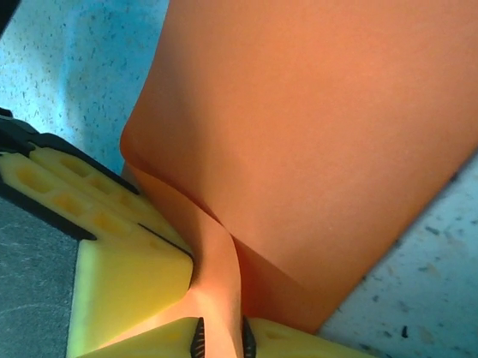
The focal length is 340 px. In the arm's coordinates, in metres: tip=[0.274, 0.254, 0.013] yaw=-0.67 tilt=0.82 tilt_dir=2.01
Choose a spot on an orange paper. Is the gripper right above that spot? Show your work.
Orange paper: at (308, 123)
Where the gripper would land: (239, 324)
Gap right in the picture ≈ 0.021 m
Gap up in the picture ≈ 0.055 m
Picture right, in the arm's axes = (cos(yaw), sin(yaw)) = (cos(-0.67), sin(-0.67)) = (0.784, -0.621)
Picture up, in the arm's axes = (-sin(yaw), cos(yaw)) = (0.621, 0.784)
Move = gap right * picture right + gap up * picture up = 0.021 * (0.784, -0.621) + 0.055 * (0.621, 0.784) = (0.051, 0.030) m
New position = tip + move = (0.274, 0.254) + (0.051, 0.030) = (0.325, 0.284) m
Distance to move = sqrt(0.051^2 + 0.030^2) = 0.059 m
Lined up (within 0.02 m)? 0.059 >= 0.02, so no
